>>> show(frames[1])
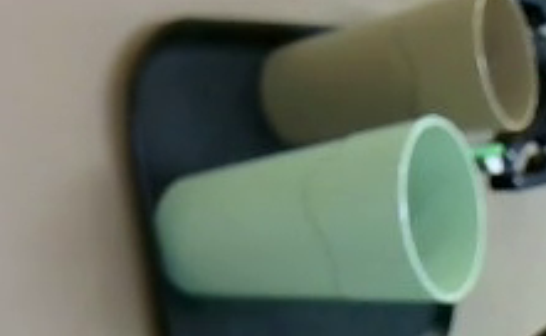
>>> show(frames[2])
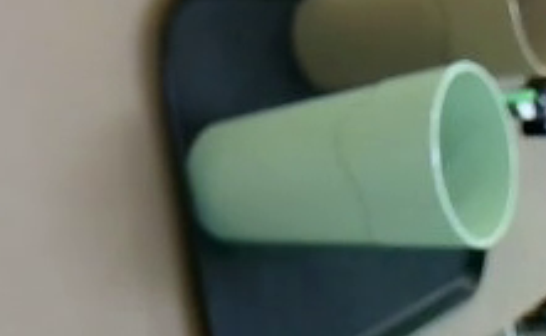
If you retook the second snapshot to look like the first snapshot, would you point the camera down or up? up
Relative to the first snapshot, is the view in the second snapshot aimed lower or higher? lower
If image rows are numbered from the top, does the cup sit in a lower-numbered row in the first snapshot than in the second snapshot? no
